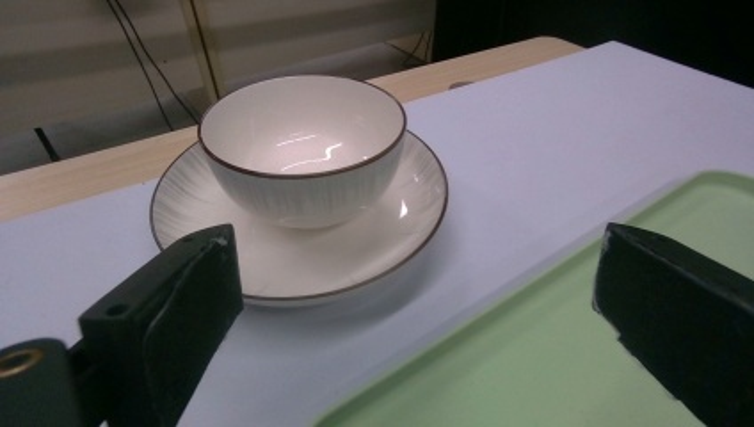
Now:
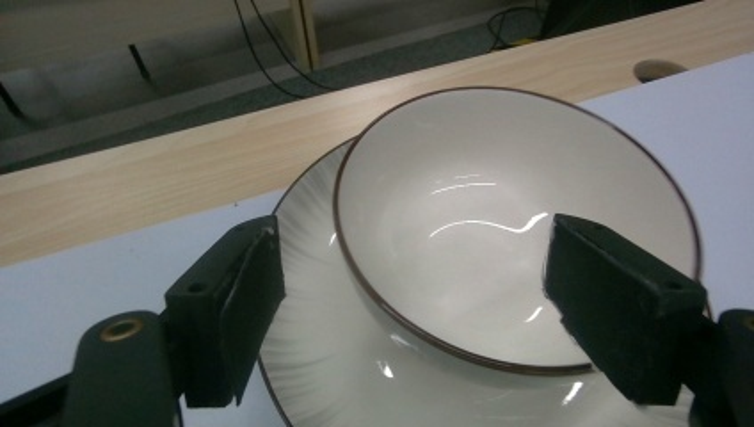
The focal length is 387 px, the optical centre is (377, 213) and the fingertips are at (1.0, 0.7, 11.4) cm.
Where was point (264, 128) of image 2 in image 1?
[172, 143]
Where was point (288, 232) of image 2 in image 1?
[181, 182]
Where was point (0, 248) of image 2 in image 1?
out of view
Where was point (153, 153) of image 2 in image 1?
[71, 168]
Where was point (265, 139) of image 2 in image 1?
[170, 150]
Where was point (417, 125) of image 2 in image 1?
[256, 101]
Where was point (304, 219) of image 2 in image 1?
[192, 174]
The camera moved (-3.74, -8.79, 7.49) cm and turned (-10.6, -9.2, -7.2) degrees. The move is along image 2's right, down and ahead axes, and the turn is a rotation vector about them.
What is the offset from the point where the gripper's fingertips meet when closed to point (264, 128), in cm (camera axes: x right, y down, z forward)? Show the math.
Same point in image 1: (172, 143)
Lens distortion: small
With the camera's turn undone = (172, 143) rotated by (10.6, 9.2, 7.2) degrees = (251, 52)
Shift in y = 52 - 128 = -76 px
Pixels from centre = 52 - 213 = -161 px
Depth = (focal length × move down - pixels from centre × move ahead) / shift = (387 × (-8.79) - (-161) × 7.49) / (-76) = (-3401.73 - (-1205.89)) / (-76) = -2195.84 / (-76) = 28.9 cm
Right of the camera = (x - centre x) × depth / focal length = (264 - 377) × 28.9 / 387 = -8.4 cm
Down from the camera = (y - centre y) × depth / focal length = (128 - 213) × 28.9 / 387 = -6.3 cm
Offset = (right, down, depth) - fingertips = (-8.4, -6.3, 28.9) - (1.0, 0.7, 11.4) = (-9.4, -7.0, 17.5) cm
Between the fingers? no
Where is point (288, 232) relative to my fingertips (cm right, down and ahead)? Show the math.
Same point in image 1: (181, 182)
Lens distortion: small
With the camera's turn undone = (181, 182) rotated by (10.6, 9.2, 7.2) degrees = (258, 92)
Shift in y = 92 - 232 = -140 px
Pixels from centre = 92 - 213 = -121 px
Depth = (focal length × move down - pixels from centre × move ahead) / shift = (387 × (-8.79) - (-121) × 7.49) / (-140) = (-3401.73 - (-906.29)) / (-140) = -2495.44 / (-140) = 17.8 cm
Right of the camera = (x - centre x) × depth / focal length = (288 - 377) × 17.8 / 387 = -4.1 cm
Down from the camera = (y - centre y) × depth / focal length = (232 - 213) × 17.8 / 387 = 0.9 cm
Offset = (right, down, depth) - fingertips = (-4.1, 0.9, 17.8) - (1.0, 0.7, 11.4) = (-5.1, 0.2, 6.4) cm
Between the fingers? no
